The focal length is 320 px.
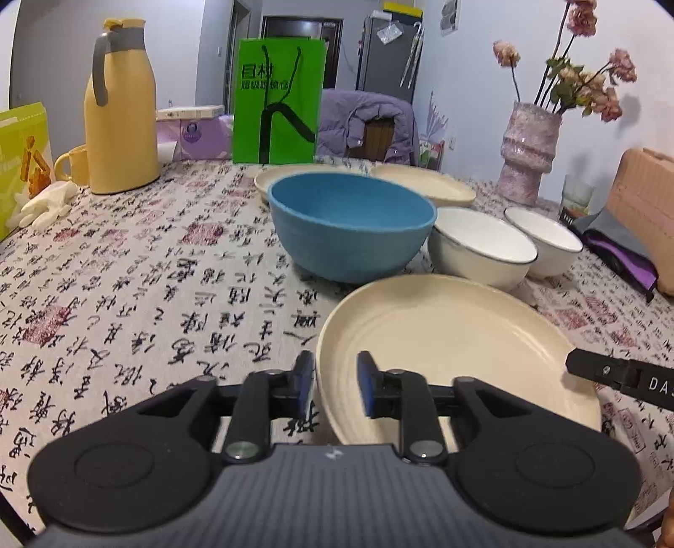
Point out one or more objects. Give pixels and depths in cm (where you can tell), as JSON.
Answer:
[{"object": "green paper bag", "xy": [277, 101], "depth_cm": 55.7}, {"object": "blue bowl", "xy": [351, 227]}, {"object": "yellow thermos", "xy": [120, 109], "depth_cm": 36.8}, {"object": "calligraphy tablecloth", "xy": [126, 274], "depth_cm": 25.8}, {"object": "pink vase", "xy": [526, 152], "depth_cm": 58.1}]

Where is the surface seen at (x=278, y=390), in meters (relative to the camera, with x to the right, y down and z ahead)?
(-0.018, 0.035, 0.095)

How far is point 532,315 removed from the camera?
8.78 inches

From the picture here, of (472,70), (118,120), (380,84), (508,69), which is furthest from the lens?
(380,84)

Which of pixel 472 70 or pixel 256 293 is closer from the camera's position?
pixel 256 293

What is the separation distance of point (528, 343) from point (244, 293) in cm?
24.1

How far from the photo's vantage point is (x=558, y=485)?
0.128 ft

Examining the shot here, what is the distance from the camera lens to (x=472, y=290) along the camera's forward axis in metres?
0.248

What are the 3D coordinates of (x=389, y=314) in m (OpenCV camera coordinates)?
(0.040, 0.025, 0.230)

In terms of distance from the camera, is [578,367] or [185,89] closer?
[578,367]

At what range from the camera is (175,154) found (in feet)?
2.024

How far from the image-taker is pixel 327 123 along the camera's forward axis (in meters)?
1.192

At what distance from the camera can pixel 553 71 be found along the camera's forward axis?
406 mm

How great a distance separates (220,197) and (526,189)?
0.664 m

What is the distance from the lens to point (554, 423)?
5.9 cm

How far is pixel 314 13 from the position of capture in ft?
11.491

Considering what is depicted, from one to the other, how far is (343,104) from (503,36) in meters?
1.018

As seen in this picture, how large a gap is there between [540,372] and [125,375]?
0.295 m
